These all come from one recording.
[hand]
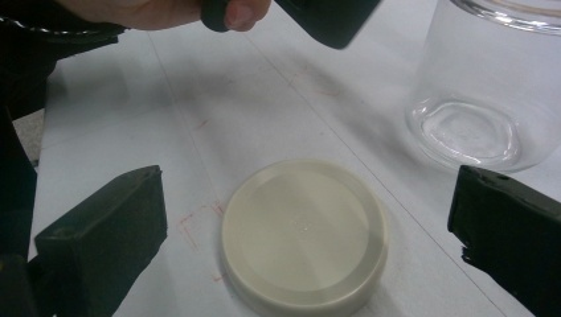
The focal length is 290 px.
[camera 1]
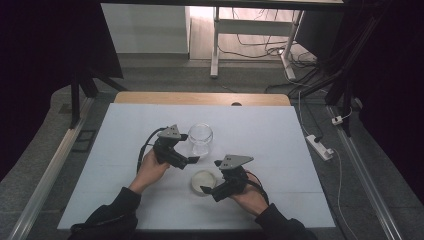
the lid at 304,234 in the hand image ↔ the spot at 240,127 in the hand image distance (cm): 10.7
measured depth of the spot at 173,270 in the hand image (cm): 14.9
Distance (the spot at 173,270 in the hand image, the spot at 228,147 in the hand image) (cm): 8.7
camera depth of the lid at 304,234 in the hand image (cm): 13.6
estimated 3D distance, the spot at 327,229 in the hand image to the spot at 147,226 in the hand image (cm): 8.6
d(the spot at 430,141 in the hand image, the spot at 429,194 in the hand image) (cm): 4.3
